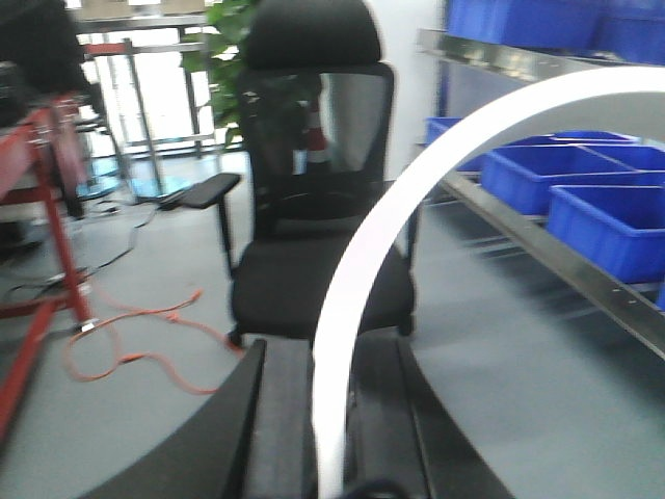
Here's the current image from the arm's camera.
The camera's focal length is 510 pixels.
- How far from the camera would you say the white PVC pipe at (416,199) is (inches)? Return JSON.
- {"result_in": 4.2}
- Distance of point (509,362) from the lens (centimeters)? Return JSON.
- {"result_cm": 166.2}
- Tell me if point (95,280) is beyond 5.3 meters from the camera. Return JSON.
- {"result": false}
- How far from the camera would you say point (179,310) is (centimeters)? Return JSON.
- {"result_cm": 199.0}
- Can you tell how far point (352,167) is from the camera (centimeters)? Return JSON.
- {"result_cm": 159.8}
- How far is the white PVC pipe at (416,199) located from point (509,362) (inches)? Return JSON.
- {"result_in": 67.8}
